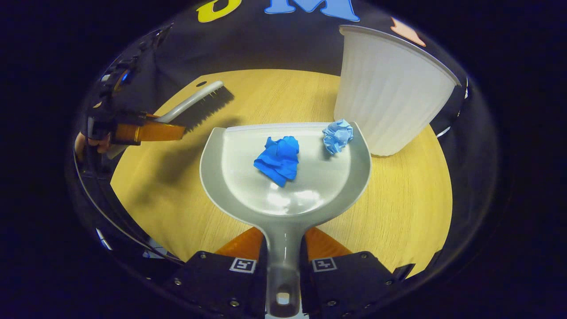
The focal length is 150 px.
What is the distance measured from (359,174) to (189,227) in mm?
264

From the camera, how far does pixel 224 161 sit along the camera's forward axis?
18.2cm

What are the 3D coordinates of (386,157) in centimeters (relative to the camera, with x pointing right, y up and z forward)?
(19.6, 1.2, 22.1)

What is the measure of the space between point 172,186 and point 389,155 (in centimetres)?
43.0

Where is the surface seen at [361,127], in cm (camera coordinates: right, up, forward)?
(12.8, 6.7, 20.5)

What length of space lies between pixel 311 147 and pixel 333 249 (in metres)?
0.139

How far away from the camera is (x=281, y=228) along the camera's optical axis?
0.404 feet

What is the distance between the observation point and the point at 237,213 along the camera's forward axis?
0.132m

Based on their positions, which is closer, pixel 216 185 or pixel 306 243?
pixel 306 243

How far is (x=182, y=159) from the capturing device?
0.779ft

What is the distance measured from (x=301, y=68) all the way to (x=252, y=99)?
28.0 centimetres

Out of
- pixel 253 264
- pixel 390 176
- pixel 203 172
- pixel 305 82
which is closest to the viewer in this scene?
pixel 253 264

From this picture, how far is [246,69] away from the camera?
0.462 m

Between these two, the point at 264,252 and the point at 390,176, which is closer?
the point at 264,252

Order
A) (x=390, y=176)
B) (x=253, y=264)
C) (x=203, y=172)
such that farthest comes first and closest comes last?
1. (x=390, y=176)
2. (x=203, y=172)
3. (x=253, y=264)

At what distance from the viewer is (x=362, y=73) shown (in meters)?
0.126

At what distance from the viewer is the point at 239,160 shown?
0.182 metres

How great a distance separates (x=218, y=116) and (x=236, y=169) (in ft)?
0.667

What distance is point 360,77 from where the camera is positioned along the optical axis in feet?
0.442

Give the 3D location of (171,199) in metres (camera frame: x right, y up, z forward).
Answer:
(-0.212, -0.078, 0.193)

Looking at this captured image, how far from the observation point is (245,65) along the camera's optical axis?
443 millimetres

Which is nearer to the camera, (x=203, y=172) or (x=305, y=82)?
(x=203, y=172)

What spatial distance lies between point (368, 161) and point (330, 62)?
0.457 metres
